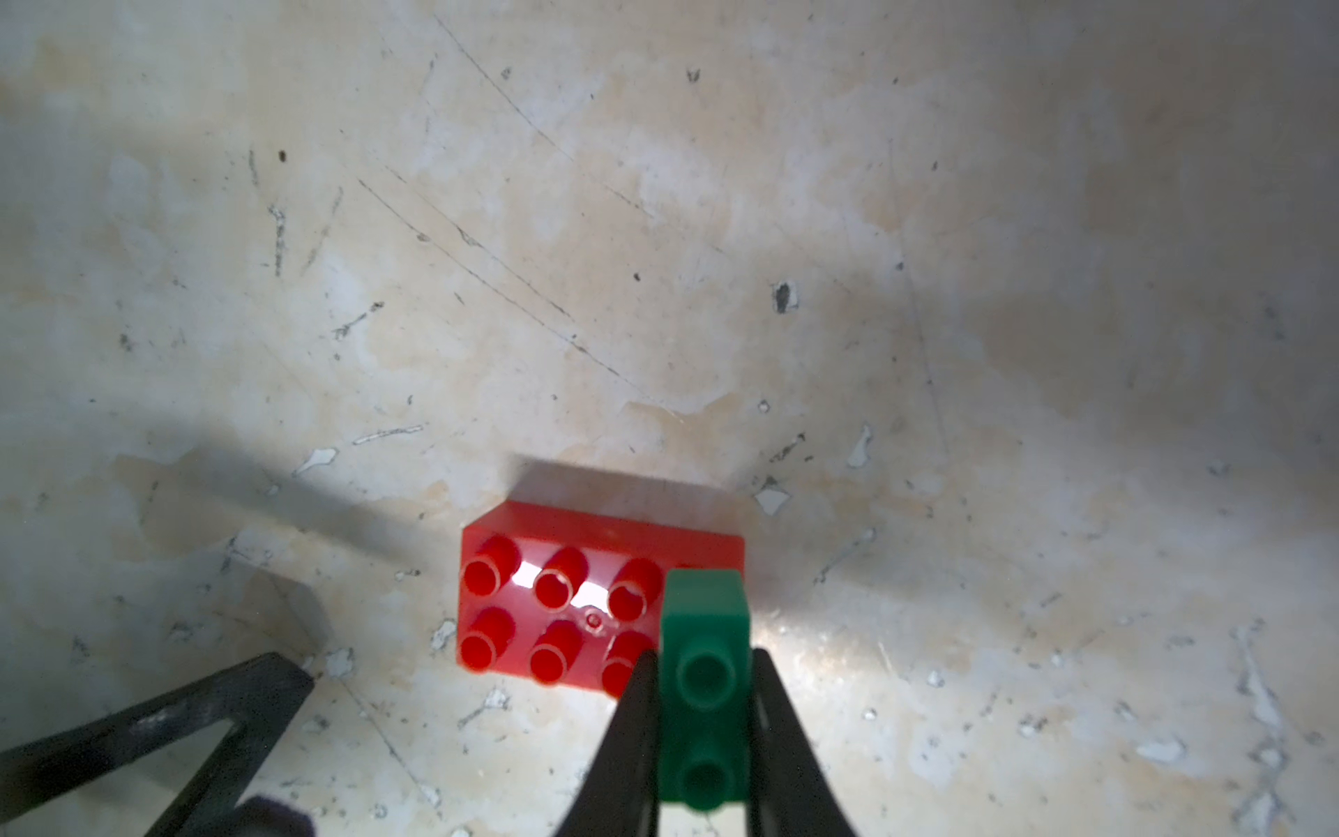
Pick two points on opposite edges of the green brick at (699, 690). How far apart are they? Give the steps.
Physical size ≈ 1.5 cm
Edges: (659, 690), (750, 690)
Size in pixels = 750 - 659 = 91 px
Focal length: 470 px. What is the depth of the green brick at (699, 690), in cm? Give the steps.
Depth = focal length * physical size / size in pixels = 470 * 1.5 / 91 = 7.7 cm
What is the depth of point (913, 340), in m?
0.104
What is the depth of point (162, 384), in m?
0.121
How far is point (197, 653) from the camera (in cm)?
13.0
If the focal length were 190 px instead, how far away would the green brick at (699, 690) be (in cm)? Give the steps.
Depth = focal length * physical size / size in pixels = 190 * 1.5 / 91 = 3.1 cm
